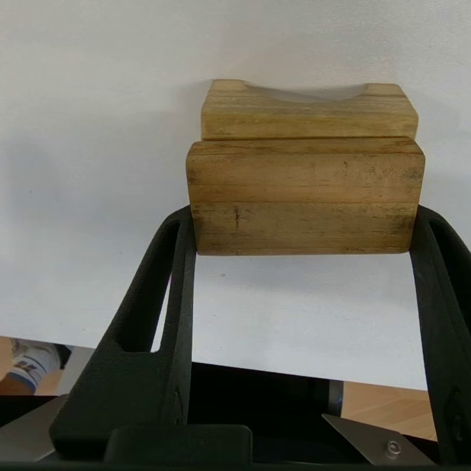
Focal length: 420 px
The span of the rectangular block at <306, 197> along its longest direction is 6.8 cm.
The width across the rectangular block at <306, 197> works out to 3.5 cm.
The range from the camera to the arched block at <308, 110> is 12.6 cm.
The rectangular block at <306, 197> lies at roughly 12.4 cm from the camera.
